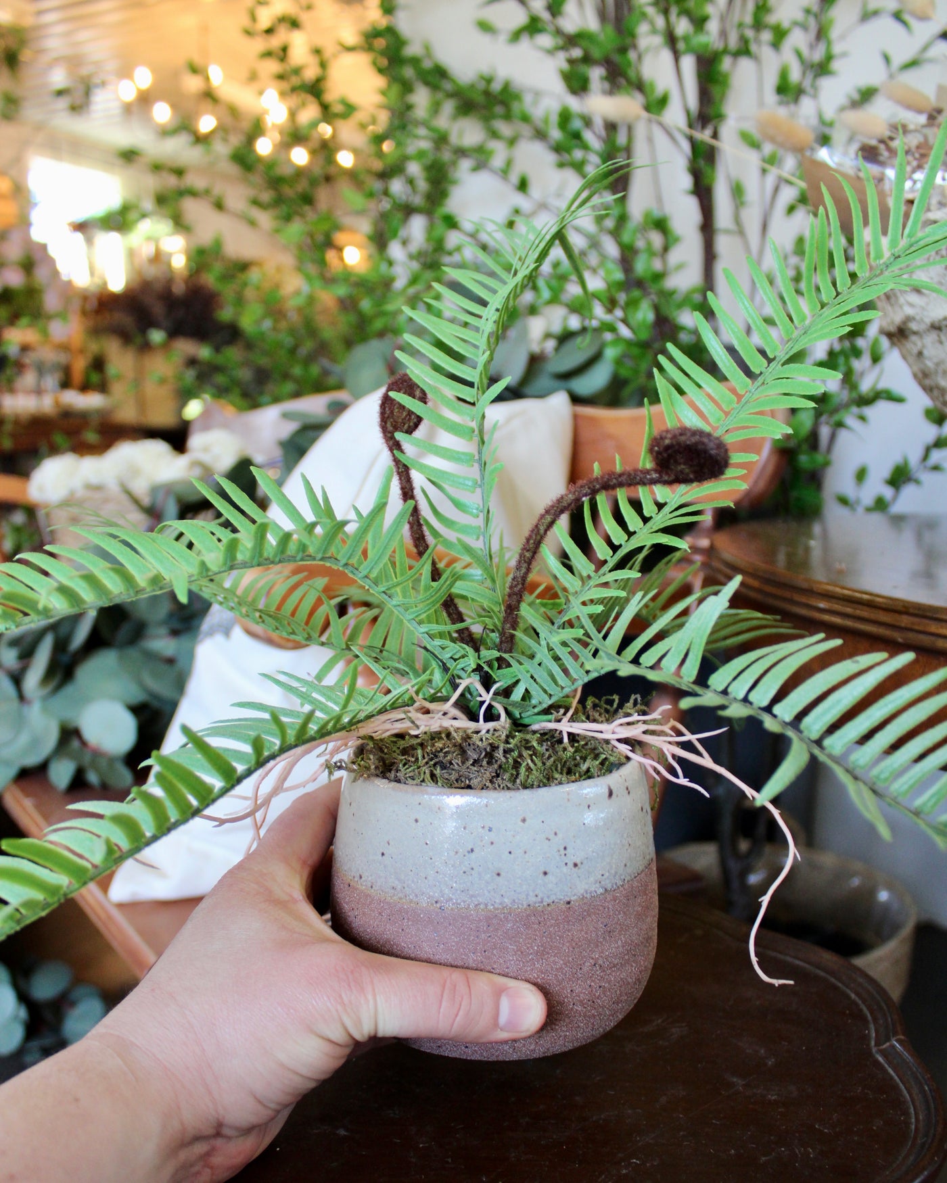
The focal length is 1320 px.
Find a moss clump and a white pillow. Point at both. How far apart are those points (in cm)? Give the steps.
Moss clump: pixel (494, 756), depth ≈ 43.8 cm
White pillow: pixel (251, 657), depth ≈ 85.5 cm
Offset across the image ≈ 15.1 cm
Depth offset = 85.5 − 43.8 = 41.7 cm
Straight-line distance = √(offset across the image² + depth offset²) = √(15.1² + 41.7²) = 44.3 cm
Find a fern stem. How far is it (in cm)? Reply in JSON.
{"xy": [406, 489], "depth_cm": 44.3}
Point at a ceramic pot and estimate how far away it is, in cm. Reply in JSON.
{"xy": [506, 894], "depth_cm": 41.4}
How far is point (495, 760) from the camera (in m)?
0.437
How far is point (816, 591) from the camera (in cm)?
67.0
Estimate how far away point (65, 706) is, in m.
1.025
